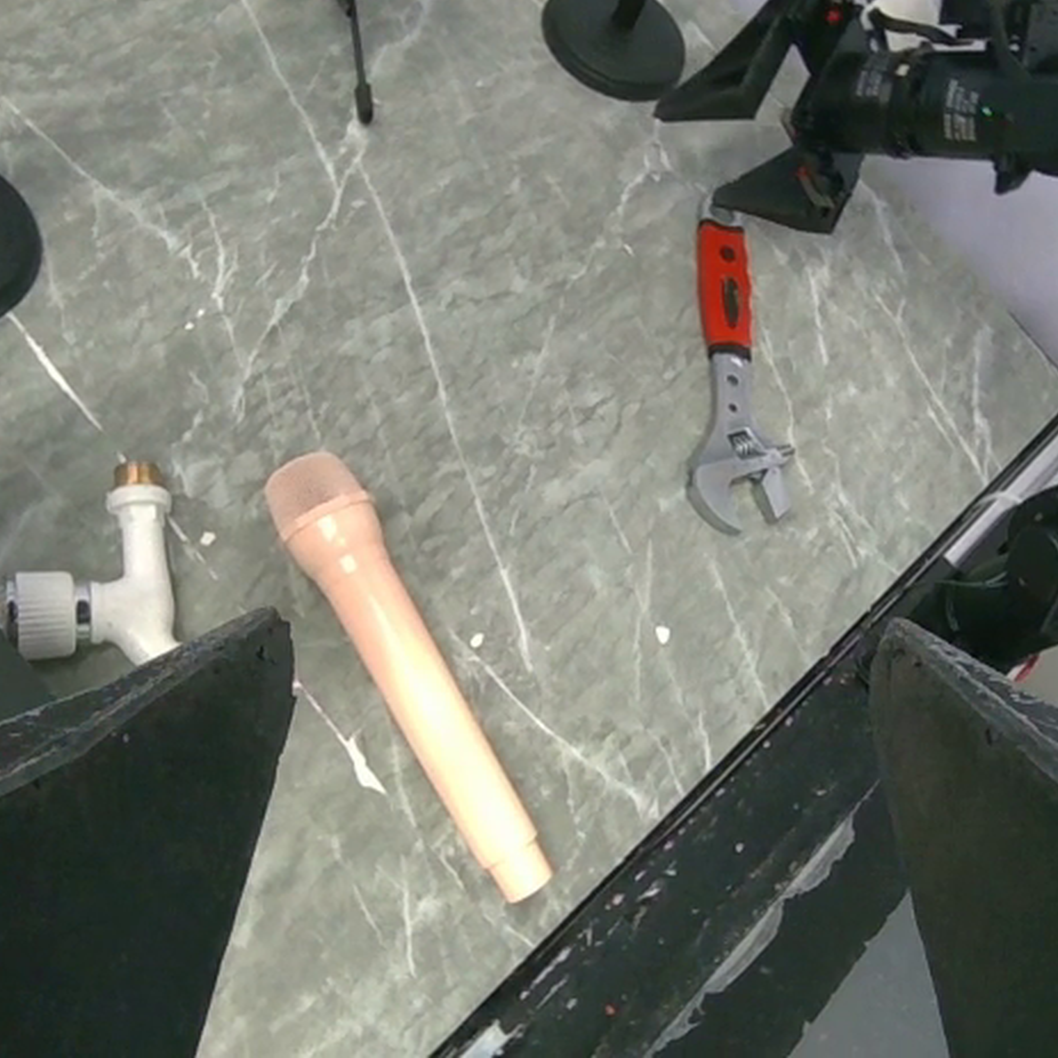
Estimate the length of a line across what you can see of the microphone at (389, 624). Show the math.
Physical span ≈ 23.1 cm
Edge pixels: (291, 463), (546, 880)
Span in pixels = √((546 − 291)² + (880 − 463)²) = 489 px
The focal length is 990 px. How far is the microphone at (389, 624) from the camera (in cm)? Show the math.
Depth = focal length × physical span / span in pixels = 990 × 23.1 / 489 = 46.8 cm
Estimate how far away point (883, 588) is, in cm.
62.7
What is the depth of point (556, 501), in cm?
56.5
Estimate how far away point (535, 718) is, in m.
0.51
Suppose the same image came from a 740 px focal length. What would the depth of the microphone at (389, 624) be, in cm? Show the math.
Depth = focal length × physical span / span in pixels = 740 × 23.1 / 489 = 35.0 cm
